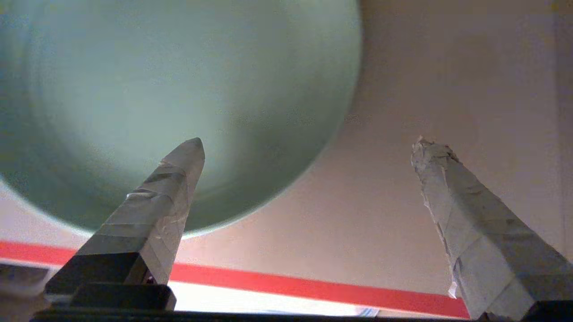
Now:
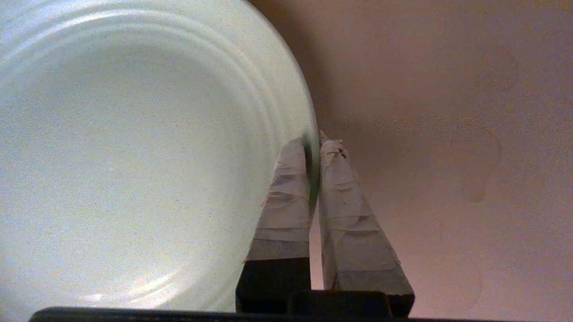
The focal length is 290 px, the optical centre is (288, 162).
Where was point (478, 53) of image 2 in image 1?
[454, 52]
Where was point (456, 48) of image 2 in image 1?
[436, 48]
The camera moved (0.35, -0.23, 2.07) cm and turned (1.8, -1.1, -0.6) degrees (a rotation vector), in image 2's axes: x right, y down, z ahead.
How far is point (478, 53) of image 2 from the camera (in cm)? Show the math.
Same point in image 1: (454, 52)
Lens distortion: small
With the camera's turn undone = (454, 52) rotated by (-1.8, 1.1, 0.6) degrees = (461, 63)
Disparity in x = 461 − 478 = -17 px
Pixels from centre = 461 − 288 = 173 px
Depth = (focal length × move right − pixels from centre × move ahead) / disparity = (290 × 0.35 − 173 × 2.07) / (-17) = (101.5 − 358.11) / (-17) = -256.61 / (-17) = 15.1 cm
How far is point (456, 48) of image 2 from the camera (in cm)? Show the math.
Same point in image 1: (436, 48)
Lens distortion: small
With the camera's turn undone = (436, 48) rotated by (-1.8, 1.1, 0.6) degrees = (442, 59)
Disparity in x = 442 − 456 = -14 px
Pixels from centre = 442 − 288 = 154 px
Depth = (focal length × move right − pixels from centre × move ahead) / disparity = (290 × 0.35 − 154 × 2.07) / (-14) = (101.5 − 318.78) / (-14) = -217.28 / (-14) = 15.5 cm
